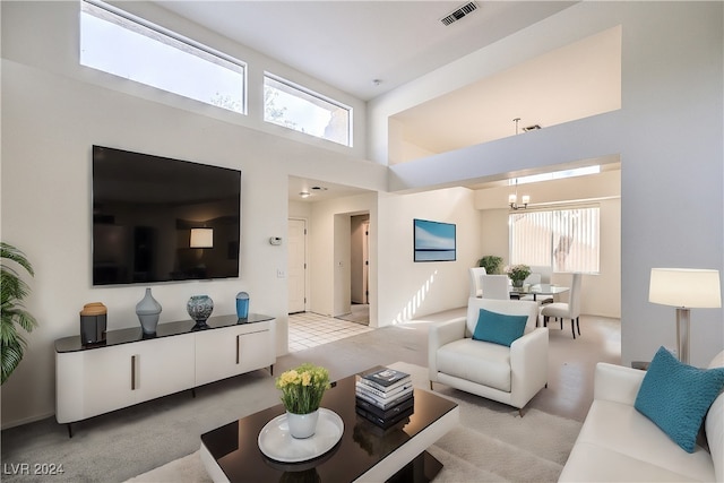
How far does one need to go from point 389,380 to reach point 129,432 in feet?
6.74

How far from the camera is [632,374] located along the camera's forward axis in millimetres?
2006

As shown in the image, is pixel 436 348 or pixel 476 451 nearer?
pixel 476 451

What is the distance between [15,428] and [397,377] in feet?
9.80

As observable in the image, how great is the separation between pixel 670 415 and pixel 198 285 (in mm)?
3862

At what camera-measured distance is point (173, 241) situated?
3367 millimetres

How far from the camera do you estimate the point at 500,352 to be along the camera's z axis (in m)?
2.86

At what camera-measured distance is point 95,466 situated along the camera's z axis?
2082 mm

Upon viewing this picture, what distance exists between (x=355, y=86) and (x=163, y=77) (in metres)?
2.92

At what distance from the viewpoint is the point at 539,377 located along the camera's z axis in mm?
2879

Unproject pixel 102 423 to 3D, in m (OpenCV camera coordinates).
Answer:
(-2.04, 1.43, 2.60)

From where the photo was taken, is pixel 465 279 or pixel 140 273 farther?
pixel 465 279

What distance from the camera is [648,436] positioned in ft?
5.33

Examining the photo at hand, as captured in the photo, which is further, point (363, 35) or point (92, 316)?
point (363, 35)

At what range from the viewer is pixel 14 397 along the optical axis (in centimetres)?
257

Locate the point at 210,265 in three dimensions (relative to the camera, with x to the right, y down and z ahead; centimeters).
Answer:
(-167, 26, 365)

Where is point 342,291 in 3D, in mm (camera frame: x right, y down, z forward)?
(-416, 1047, 6945)

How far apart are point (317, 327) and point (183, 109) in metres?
3.89

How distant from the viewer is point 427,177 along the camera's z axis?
5.33 metres

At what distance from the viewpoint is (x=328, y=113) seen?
18.3ft

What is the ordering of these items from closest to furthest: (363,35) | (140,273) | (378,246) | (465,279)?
1. (140,273)
2. (363,35)
3. (378,246)
4. (465,279)

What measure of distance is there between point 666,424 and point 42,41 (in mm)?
5339

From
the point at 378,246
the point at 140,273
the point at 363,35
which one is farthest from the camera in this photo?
the point at 378,246
